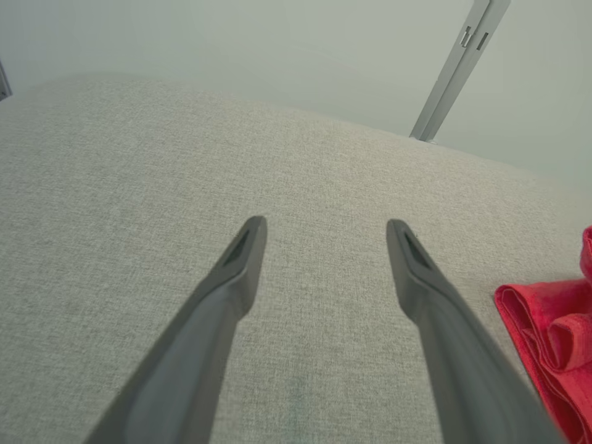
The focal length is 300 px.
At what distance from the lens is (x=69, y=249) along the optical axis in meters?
0.19

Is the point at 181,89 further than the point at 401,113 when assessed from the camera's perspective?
No

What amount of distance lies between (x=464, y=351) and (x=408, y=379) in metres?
0.14

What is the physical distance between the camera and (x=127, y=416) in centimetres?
5.5

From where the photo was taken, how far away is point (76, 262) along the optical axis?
0.614 ft

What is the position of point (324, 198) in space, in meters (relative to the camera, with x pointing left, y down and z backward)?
(-0.025, -0.021, -0.269)

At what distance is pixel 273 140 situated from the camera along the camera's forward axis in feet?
1.06

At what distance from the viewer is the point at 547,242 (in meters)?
0.29

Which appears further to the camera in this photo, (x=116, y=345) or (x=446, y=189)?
(x=446, y=189)

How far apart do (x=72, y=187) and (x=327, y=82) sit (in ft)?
1.80

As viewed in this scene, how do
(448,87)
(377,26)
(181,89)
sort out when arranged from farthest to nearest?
(448,87) → (377,26) → (181,89)

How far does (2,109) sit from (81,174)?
0.433 ft

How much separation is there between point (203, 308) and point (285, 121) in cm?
32.1

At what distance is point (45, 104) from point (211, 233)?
0.758 ft

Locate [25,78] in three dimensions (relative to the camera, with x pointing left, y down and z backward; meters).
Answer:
(0.524, -0.279, -0.581)

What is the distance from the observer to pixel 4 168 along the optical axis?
22.6cm

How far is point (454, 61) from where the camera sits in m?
0.62

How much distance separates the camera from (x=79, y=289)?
17.7cm

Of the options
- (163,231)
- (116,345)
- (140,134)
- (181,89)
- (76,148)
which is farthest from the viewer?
(181,89)

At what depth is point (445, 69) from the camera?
2.067ft

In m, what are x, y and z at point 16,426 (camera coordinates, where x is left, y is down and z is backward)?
(0.122, 0.090, -0.133)

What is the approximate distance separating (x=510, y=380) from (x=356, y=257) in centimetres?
17.3

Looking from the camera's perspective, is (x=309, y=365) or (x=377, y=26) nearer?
(x=309, y=365)
